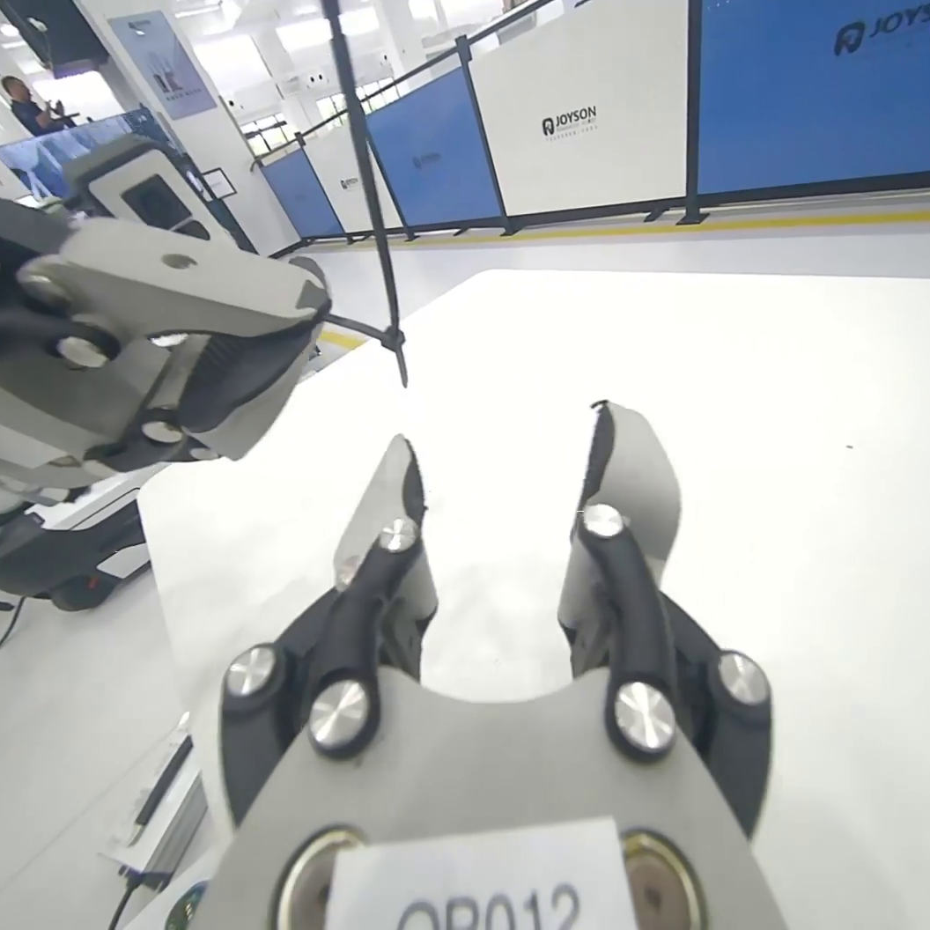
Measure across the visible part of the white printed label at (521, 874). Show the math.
True size ≈ 3.3 cm
Edges: (334, 874), (624, 874)
Apparent size = 624 - 334 = 290 px
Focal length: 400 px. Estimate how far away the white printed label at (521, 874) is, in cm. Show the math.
Depth = focal length * true size / apparent size = 400 * 3.3 / 290 = 4.6 cm
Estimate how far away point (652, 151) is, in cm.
207.0
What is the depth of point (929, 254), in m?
1.339
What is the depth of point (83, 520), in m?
1.288
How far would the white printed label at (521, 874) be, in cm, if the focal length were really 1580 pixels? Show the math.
Depth = focal length * true size / apparent size = 1580 * 3.3 / 290 = 18.0 cm
